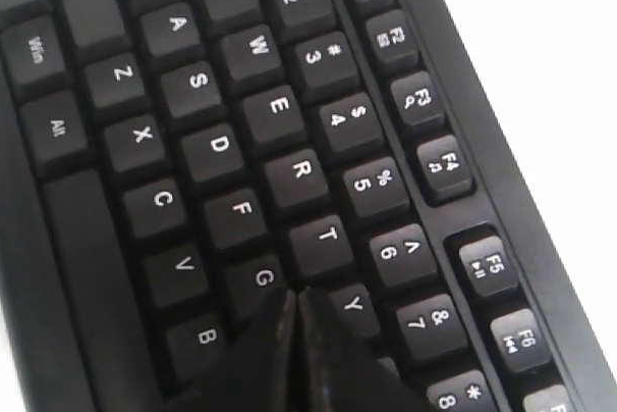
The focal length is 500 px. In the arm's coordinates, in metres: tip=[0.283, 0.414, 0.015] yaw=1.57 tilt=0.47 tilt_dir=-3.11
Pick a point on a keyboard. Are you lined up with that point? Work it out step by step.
Keyboard: pixel (220, 151)
Spot straight below the gripper: (296, 348)
Offset right in the image ≈ -0.021 m
Offset up in the image ≈ 0.051 m
Image right, in the arm's axes = (cos(yaw), sin(yaw)) = (cos(1.57), sin(1.57)) = (0.001, 1.000)
Image up, in the arm's axes = (-sin(yaw), cos(yaw)) = (-1.000, 0.001)
Move = offset right × image right + offset up × image up = -0.021 × (0.001, 1.000) + 0.051 × (-1.000, 0.001) = (-0.051, -0.021) m
New position = tip + move = (0.283, 0.414) + (-0.051, -0.021) = (0.232, 0.393) m
Length of the move = √((-0.051)² + (-0.021)²) = 0.055 m
Lined up (within 0.02 m)? 0.055 ≥ 0.02, so no
